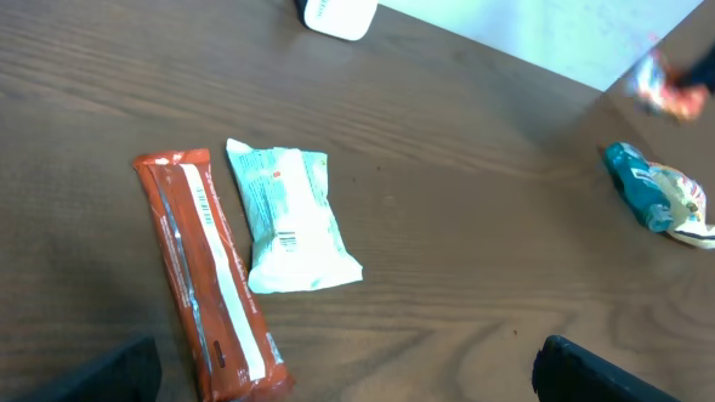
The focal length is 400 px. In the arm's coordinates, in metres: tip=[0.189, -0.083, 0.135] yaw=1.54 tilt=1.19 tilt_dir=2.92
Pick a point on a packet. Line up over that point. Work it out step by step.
Packet: pixel (243, 377)
Going straight down, the gripper lands: below the picture
Error right in the picture ≈ 0.006 m
Error up in the picture ≈ 0.033 m
Picture right, in the arm's axes = (cos(yaw), sin(yaw)) = (cos(1.54), sin(1.54)) = (0.031, 1.000)
Picture up, in the arm's axes = (-sin(yaw), cos(yaw)) = (-1.000, 0.031)
Move = error right × picture right + error up × picture up = 0.006 × (0.031, 1.000) + 0.033 × (-1.000, 0.031) = (-0.033, 0.007) m
Target = tip + move = (0.189, -0.083) + (-0.033, 0.007) = (0.156, -0.076) m
Length of the move = √((-0.033)² + 0.007²) = 0.034 m
Lined up before the move (within 0.02 m)? 0.034 ≥ 0.02, so no
